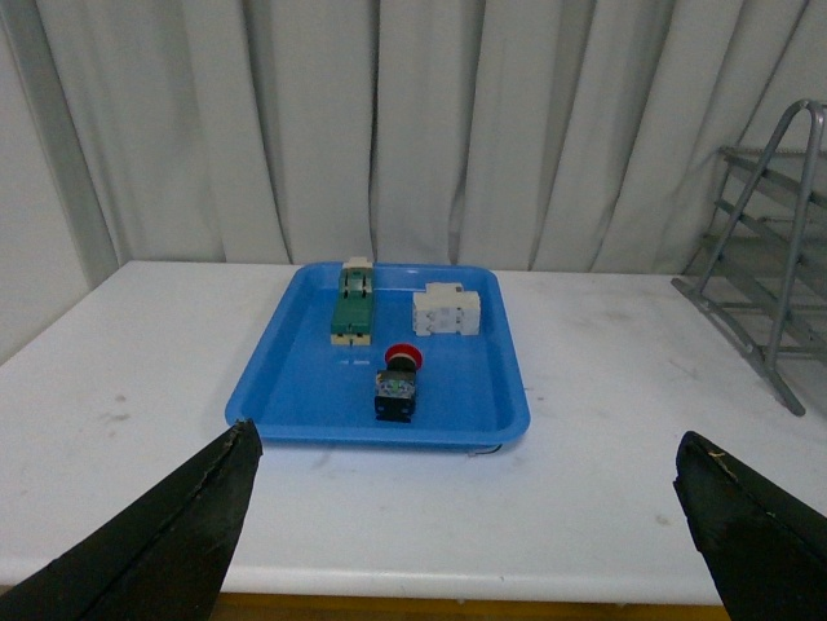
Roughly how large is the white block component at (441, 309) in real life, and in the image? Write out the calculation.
Physical span ≈ 7.5 cm
Opposite edges: (414, 309), (480, 309)
Apparent span = 480 − 414 = 66 px
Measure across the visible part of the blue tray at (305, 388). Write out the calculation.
Physical span ≈ 25.8 cm
Opposite edges: (254, 350), (516, 360)
Apparent span = √((516 − 254)² + (360 − 350)²) = 262 px
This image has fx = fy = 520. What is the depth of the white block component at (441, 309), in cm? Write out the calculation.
Depth = focal length × physical span ÷ apparent span = 520 × 7.5 ÷ 66 = 59.1 cm
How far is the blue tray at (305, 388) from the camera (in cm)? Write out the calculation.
Depth = focal length × physical span ÷ apparent span = 520 × 25.8 ÷ 262 = 51.2 cm
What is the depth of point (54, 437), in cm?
45.1
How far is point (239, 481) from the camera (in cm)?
9.1
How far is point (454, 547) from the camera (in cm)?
36.6
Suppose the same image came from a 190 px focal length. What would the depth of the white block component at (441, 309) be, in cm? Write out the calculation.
Depth = focal length × physical span ÷ apparent span = 190 × 7.5 ÷ 66 = 21.6 cm
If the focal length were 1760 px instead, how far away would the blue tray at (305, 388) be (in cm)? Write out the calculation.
Depth = focal length × physical span ÷ apparent span = 1760 × 25.8 ÷ 262 = 173.3 cm
